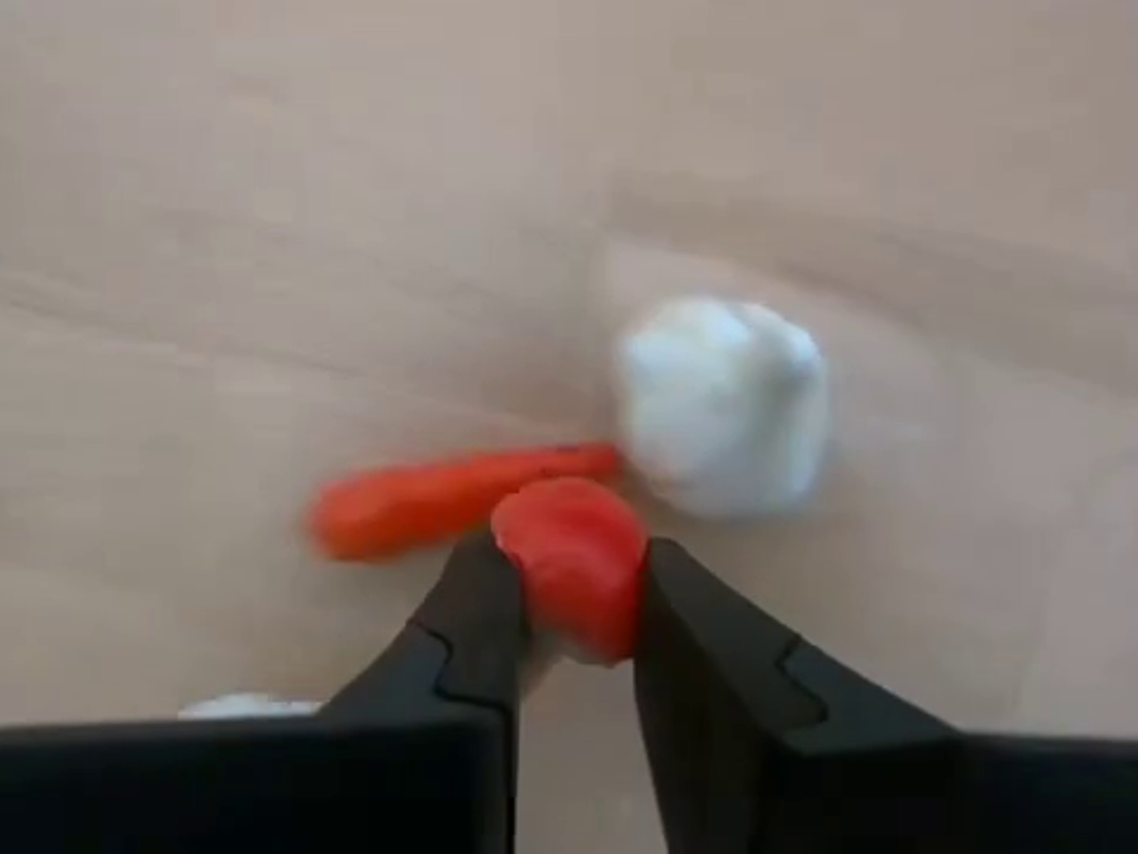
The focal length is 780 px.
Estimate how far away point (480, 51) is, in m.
0.136
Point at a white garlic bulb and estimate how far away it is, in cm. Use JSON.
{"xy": [721, 383], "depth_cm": 11.4}
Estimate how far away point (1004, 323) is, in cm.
13.7
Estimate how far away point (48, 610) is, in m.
0.144
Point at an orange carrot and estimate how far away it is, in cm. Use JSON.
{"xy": [394, 508], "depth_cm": 13.1}
